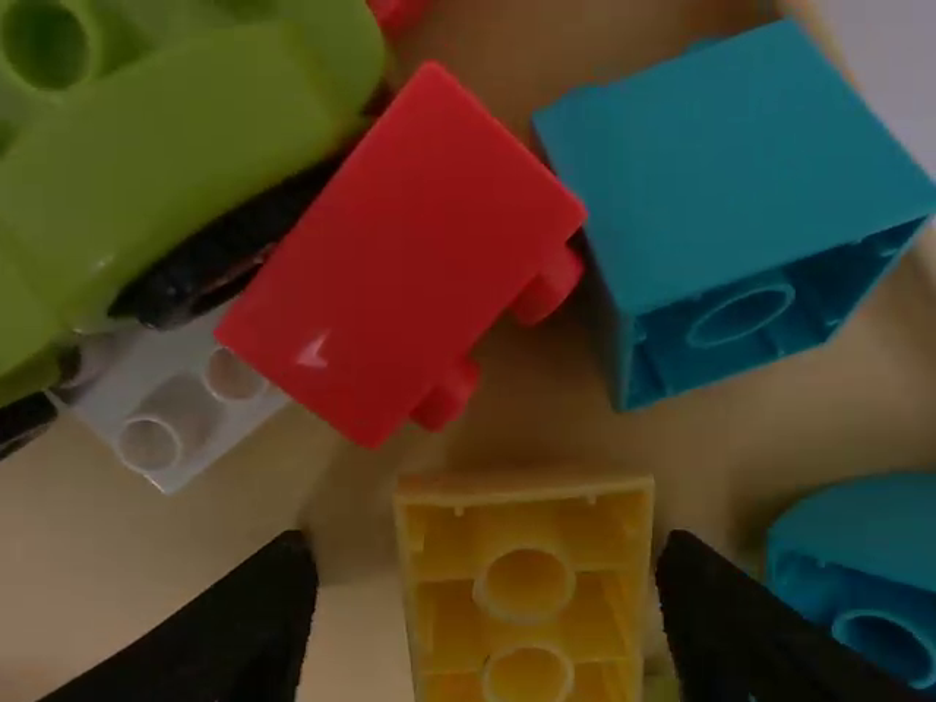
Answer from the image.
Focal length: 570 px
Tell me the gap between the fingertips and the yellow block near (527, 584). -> 0.018 metres away.
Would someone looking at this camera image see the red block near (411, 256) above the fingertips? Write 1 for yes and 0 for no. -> 1.
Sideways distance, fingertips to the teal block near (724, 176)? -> That's 0.025 metres to the right.
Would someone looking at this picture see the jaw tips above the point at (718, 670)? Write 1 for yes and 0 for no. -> 1.
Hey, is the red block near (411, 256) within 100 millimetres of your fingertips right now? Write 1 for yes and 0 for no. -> 1
